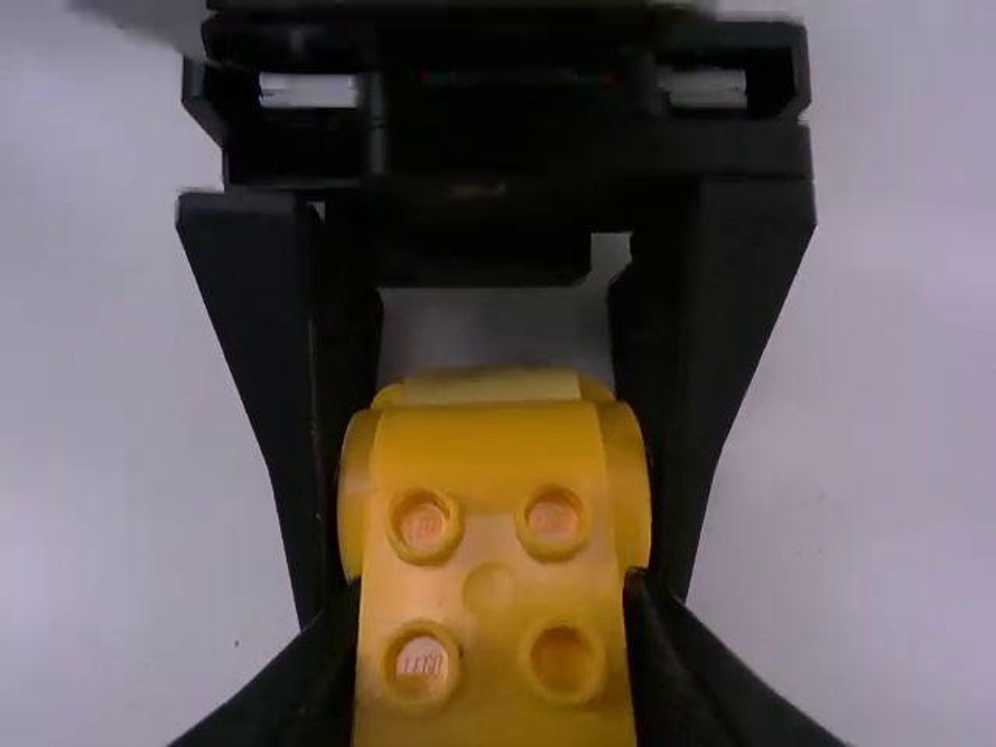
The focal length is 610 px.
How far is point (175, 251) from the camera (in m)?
0.176
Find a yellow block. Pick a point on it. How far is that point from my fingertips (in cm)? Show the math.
Where the fingertips would meet: at (504, 604), depth ≈ 9.5 cm
Yellow block: at (495, 509), depth ≈ 8.4 cm
Forward = object depth − fingertip depth = 8.4 − 9.5 = -1.1 cm
Right of the fingertips ≈ -0.1 cm
Down from the fingertips ≈ -1.7 cm
Distance = √(forward² + right² + down²) = √((-1.1)² + (-0.1)² + (-1.7)²) = 2.0 cm
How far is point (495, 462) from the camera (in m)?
0.088
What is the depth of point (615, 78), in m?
0.090
